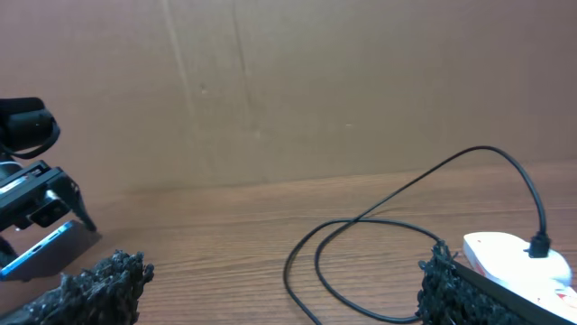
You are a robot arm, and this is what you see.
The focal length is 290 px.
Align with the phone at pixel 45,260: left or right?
My answer: left.
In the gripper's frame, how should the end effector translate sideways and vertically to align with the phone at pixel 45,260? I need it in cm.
The gripper should go 26 centimeters left and 16 centimeters down.
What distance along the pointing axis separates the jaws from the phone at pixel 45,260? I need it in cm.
About 17 centimeters along the axis.
